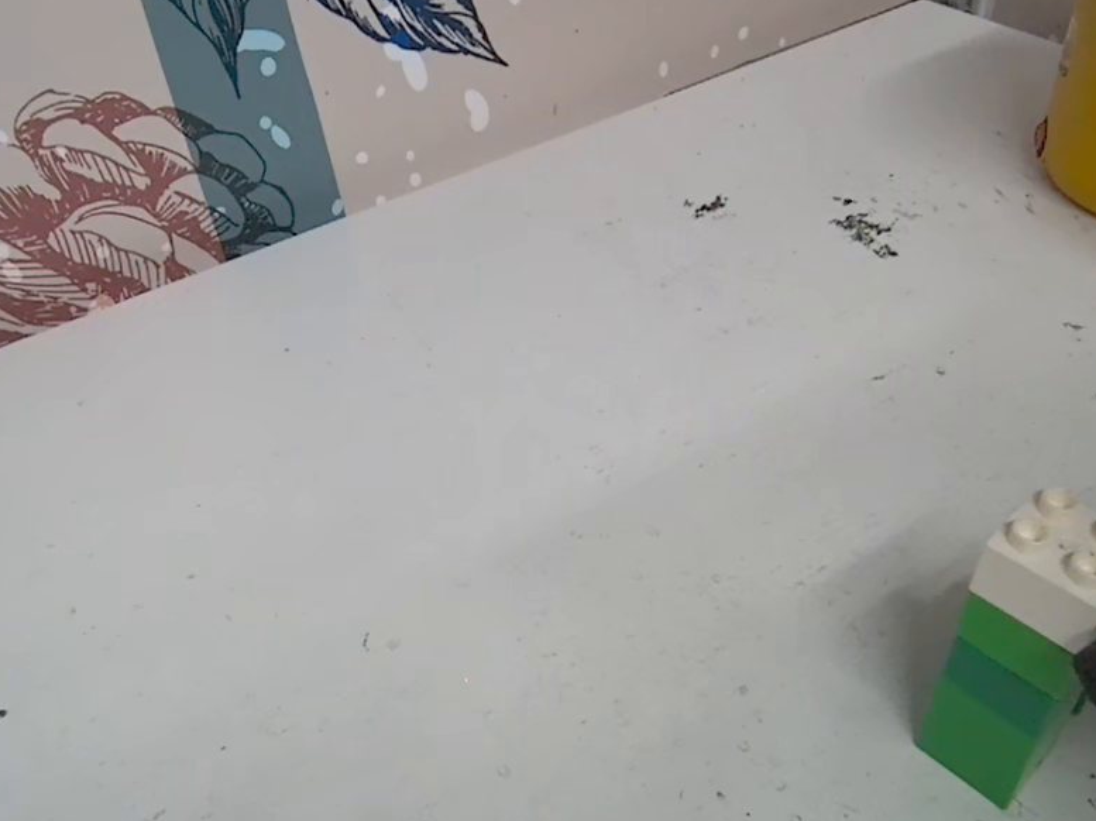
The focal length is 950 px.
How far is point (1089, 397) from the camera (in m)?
0.44
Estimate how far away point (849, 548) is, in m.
0.39
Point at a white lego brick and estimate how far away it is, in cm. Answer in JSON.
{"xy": [1061, 562], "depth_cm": 25.7}
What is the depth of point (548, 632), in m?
0.38
